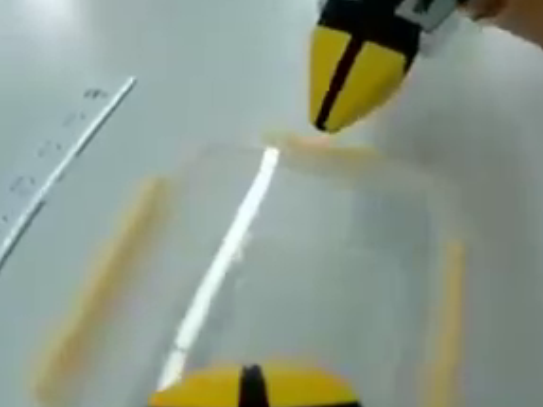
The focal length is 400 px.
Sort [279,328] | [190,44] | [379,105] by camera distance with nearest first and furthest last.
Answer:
[379,105] → [279,328] → [190,44]

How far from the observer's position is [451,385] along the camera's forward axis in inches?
7.62

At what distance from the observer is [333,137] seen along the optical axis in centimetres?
32.3

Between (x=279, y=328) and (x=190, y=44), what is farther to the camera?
(x=190, y=44)

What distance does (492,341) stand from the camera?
207 mm

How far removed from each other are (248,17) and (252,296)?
37.8 centimetres

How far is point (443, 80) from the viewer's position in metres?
0.376

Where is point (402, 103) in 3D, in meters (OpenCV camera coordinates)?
(0.123, -0.092, 0.352)

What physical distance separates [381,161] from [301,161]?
0.063 m

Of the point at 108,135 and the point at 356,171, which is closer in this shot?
the point at 356,171

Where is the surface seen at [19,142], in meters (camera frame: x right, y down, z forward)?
(-0.250, -0.058, 0.337)

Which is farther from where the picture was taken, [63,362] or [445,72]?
[445,72]

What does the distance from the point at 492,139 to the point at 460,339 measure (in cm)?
19.5

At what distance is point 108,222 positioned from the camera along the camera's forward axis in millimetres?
274

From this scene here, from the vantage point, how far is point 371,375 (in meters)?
0.202

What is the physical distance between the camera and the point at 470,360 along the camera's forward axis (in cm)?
20.2

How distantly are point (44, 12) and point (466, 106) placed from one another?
0.682 meters

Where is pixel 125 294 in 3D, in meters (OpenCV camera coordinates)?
(-0.092, 0.059, 0.238)

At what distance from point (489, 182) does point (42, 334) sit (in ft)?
1.128

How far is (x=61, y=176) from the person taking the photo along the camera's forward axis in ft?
1.001

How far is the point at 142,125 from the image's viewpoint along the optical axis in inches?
13.47

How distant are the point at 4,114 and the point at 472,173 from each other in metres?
0.477

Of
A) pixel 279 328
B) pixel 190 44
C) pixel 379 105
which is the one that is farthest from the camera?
pixel 190 44
